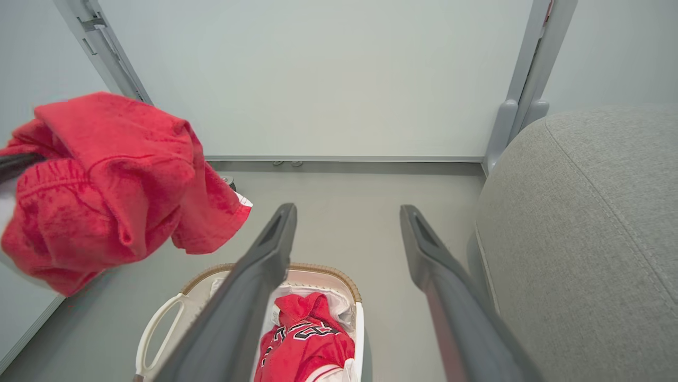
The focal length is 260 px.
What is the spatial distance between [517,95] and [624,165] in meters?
0.409

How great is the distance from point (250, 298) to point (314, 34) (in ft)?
2.044

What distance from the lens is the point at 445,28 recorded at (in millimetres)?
524

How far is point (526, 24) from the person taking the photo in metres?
0.495

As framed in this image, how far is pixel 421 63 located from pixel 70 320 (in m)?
0.986

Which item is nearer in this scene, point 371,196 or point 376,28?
point 376,28

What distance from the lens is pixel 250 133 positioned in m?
0.771

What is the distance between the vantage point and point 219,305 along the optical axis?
0.064 m

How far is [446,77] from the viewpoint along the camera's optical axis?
23.05 inches

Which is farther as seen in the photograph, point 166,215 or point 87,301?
point 87,301

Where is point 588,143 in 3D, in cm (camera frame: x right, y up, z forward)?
(28.8, 5.4, 28.8)

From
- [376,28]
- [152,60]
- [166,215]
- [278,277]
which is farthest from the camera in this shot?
[152,60]

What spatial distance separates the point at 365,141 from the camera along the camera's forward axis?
73.0 cm

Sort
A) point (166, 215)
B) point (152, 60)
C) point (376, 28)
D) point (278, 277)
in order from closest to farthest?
1. point (278, 277)
2. point (166, 215)
3. point (376, 28)
4. point (152, 60)

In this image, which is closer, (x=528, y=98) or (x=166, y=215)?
(x=166, y=215)

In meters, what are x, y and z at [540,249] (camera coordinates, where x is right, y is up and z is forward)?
(0.225, -0.066, 0.283)

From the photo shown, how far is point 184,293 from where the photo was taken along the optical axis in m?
0.413

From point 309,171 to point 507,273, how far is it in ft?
2.098

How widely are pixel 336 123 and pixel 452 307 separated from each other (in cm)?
67.4

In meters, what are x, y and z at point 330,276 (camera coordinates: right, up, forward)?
(-0.012, -0.137, 0.415)

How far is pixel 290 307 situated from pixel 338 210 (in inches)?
13.02

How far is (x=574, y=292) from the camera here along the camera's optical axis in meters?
0.230

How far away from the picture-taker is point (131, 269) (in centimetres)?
65.0
